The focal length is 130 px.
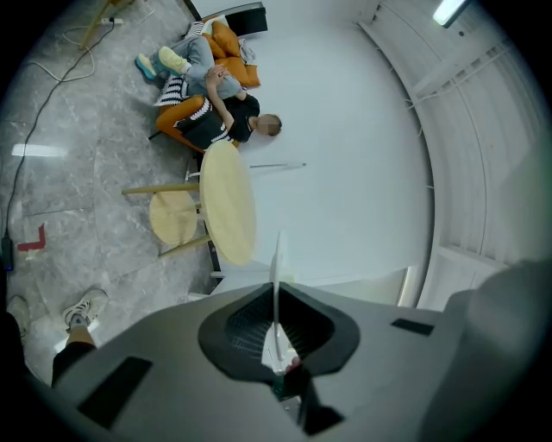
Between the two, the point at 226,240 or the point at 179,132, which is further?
the point at 179,132

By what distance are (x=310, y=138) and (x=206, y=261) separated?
157.5 centimetres

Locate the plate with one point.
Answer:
(277, 275)

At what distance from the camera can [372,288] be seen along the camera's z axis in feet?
3.488

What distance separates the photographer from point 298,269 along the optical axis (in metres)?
1.224

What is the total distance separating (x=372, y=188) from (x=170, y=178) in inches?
70.04

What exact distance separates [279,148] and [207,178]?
964mm

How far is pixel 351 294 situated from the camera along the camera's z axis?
1.059 metres

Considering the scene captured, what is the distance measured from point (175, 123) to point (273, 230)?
1109mm

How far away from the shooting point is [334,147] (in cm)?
104.1

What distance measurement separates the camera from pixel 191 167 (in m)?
1.104

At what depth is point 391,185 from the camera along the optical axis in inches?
40.14

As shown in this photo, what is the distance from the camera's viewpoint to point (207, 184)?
33.4 centimetres

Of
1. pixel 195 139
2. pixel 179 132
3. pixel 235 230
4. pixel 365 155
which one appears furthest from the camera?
pixel 365 155

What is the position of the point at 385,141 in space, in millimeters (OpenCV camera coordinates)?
(1102, -811, 961)

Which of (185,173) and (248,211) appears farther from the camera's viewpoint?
(185,173)

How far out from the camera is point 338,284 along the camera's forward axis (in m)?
1.196

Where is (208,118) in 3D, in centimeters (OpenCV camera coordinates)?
(-41.3, -62.5, 61.8)
